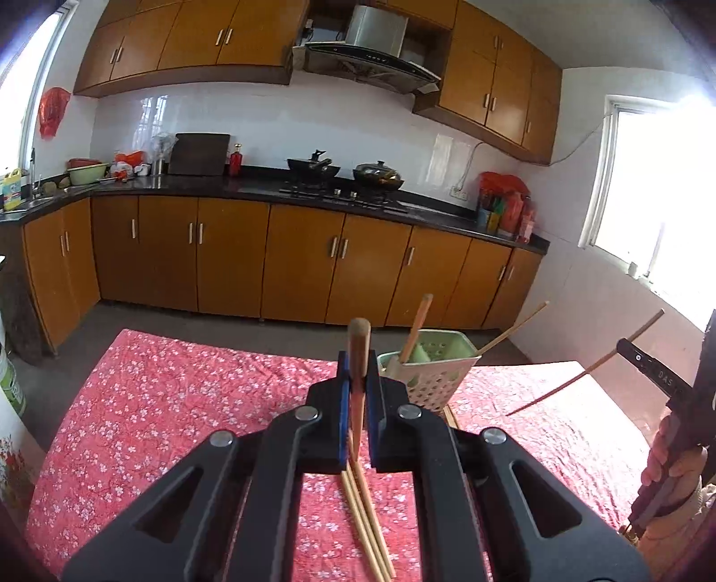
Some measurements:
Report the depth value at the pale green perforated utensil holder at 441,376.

343mm from the camera.

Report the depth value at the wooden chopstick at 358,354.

103mm from the camera.

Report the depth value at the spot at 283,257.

1403mm from the camera.

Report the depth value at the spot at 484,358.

1736mm from the camera.

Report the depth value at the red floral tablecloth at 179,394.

328mm from the camera.

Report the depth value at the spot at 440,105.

1349mm from the camera.

